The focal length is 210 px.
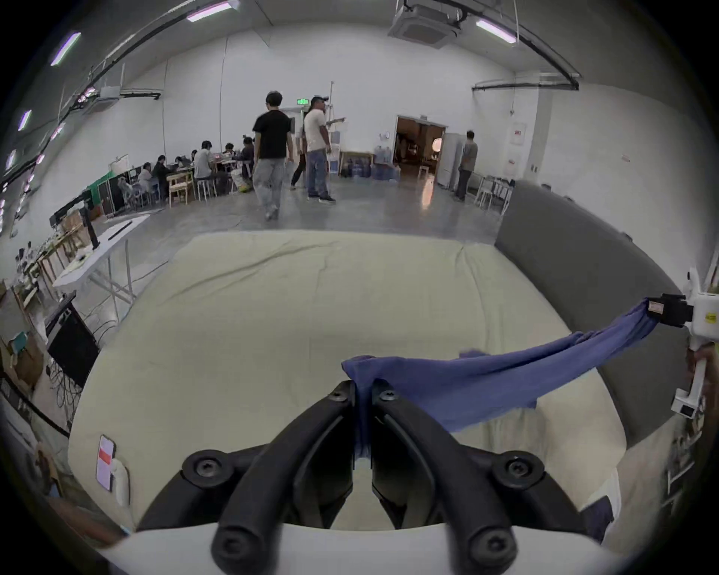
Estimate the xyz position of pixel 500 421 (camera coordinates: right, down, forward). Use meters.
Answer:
(0.367, 0.347, 0.404)

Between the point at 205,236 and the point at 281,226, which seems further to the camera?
the point at 281,226

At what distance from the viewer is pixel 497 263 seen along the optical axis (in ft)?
3.497

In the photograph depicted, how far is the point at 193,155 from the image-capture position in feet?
12.814

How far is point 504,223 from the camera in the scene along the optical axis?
111.8 cm

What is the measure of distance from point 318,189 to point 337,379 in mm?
3411

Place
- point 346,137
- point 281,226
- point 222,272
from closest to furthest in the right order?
point 222,272, point 281,226, point 346,137

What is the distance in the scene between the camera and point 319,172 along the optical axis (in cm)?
308.5

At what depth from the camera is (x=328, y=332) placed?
61.5cm

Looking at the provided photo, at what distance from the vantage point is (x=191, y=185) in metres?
3.328

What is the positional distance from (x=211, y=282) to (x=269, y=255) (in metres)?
0.291

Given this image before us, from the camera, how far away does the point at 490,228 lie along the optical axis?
11.106ft

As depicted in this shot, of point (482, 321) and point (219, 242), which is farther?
point (219, 242)

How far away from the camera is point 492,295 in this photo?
0.819 metres

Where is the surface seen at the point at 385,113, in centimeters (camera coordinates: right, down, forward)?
(75.7, -518.0, 489.5)

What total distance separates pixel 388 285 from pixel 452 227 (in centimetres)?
278.8

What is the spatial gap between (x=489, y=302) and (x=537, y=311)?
0.945ft
